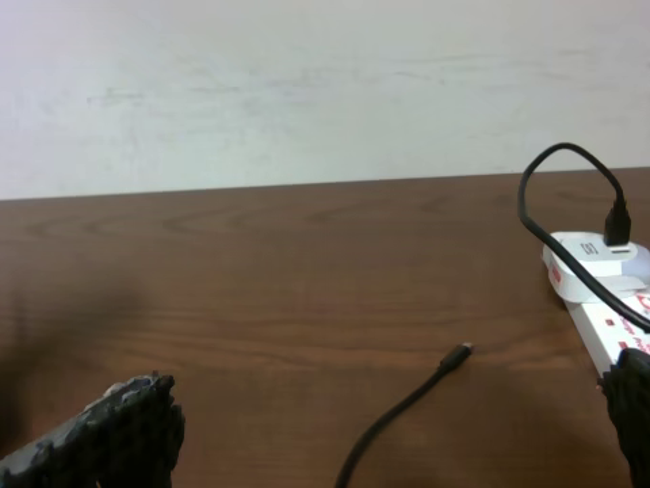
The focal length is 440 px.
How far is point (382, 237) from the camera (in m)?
0.476
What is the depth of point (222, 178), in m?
0.634
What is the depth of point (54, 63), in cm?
56.9
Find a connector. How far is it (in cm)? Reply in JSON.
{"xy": [618, 222], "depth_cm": 31.6}
